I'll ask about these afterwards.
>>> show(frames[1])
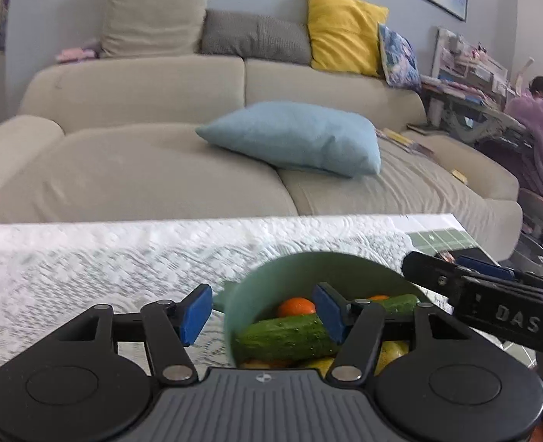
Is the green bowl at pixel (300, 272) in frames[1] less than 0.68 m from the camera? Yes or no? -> Yes.
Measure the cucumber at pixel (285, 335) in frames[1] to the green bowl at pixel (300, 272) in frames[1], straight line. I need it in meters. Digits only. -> 0.091
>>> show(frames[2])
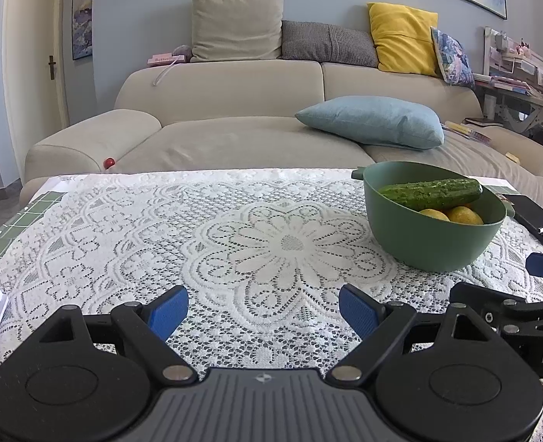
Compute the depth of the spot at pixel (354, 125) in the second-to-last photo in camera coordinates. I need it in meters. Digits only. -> 0.697
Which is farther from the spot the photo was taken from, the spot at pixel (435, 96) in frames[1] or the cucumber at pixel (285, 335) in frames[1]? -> spot at pixel (435, 96) in frames[1]
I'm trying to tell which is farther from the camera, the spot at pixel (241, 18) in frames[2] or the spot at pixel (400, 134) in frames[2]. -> spot at pixel (241, 18) in frames[2]
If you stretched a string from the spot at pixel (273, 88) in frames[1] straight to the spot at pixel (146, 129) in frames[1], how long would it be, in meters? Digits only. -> 0.549
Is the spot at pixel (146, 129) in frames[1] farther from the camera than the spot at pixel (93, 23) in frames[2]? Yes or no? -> No.
